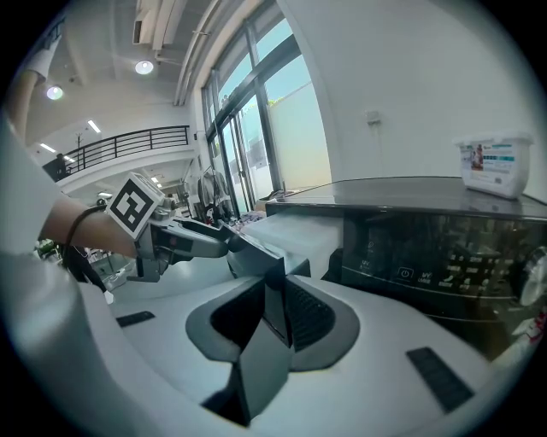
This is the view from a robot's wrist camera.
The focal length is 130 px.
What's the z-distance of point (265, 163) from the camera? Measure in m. In camera coordinates, point (265, 163) has a depth of 2.048 meters.
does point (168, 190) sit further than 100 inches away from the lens Yes
